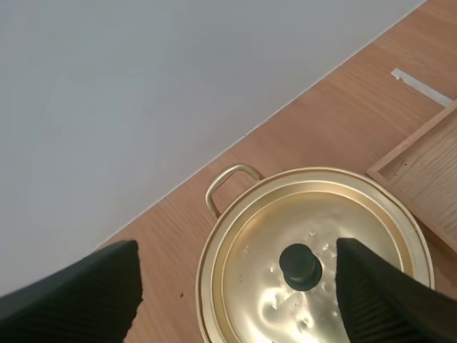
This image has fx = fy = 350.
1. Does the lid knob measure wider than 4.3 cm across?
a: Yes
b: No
b
